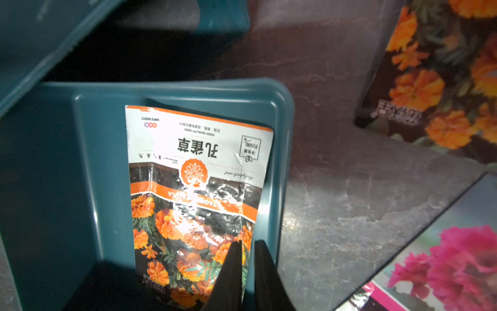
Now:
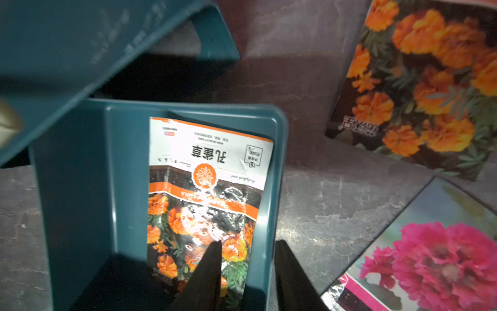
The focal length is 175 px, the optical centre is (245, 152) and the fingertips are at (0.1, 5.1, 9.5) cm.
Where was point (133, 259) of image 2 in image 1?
[121, 266]
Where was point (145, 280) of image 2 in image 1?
[135, 288]
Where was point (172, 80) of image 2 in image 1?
[164, 59]
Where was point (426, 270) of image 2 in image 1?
[468, 279]
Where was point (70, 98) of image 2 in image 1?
[22, 78]
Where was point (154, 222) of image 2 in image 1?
[140, 225]
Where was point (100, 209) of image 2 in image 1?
[79, 212]
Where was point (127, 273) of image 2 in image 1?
[116, 280]
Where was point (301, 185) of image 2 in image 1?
[322, 183]
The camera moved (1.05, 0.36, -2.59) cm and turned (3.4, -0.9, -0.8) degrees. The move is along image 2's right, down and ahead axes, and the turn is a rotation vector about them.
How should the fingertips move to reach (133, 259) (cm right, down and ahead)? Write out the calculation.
In image 1: (121, 266)
Lens distortion: small
With the camera's turn undone = (121, 266) rotated by (-3.4, 0.9, 0.8) degrees = (118, 278)
Disparity in y = 278 − 259 = 19 px
Pixels from centre = 278 − 152 = 126 px
Depth = (focal length × move down − pixels from centre × move ahead) ÷ disparity = (175 × 0.36 − 126 × (-2.59)) ÷ 19 = (63 − (-326.34)) ÷ 19 = 389.34 ÷ 19 = 20.5 cm
Right of the camera ≈ -13.2 cm
Down from the camera ≈ 11.7 cm
From the fingertips = (right, down, depth) − fingertips = (-13.2, 11.7, 20.5) − (0.1, 5.1, 9.5) = (-13.3, 6.6, 11.0) cm
Between the fingers? no
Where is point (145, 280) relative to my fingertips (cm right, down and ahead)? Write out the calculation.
In image 1: (135, 288)
Lens distortion: small
With the camera's turn undone = (135, 288) rotated by (-3.4, 0.9, 0.8) degrees = (131, 302)
Disparity in y = 302 − 280 = 22 px
Pixels from centre = 302 − 152 = 150 px
Depth = (focal length × move down − pixels from centre × move ahead) ÷ disparity = (175 × 0.36 − 150 × (-2.59)) ÷ 22 = (63 − (-388.5)) ÷ 22 = 451.5 ÷ 22 = 20.5 cm
Right of the camera ≈ -11.8 cm
Down from the camera ≈ 14.1 cm
From the fingertips = (right, down, depth) − fingertips = (-11.8, 14.1, 20.5) − (0.1, 5.1, 9.5) = (-11.9, 9.0, 11.0) cm
Between the fingers? no
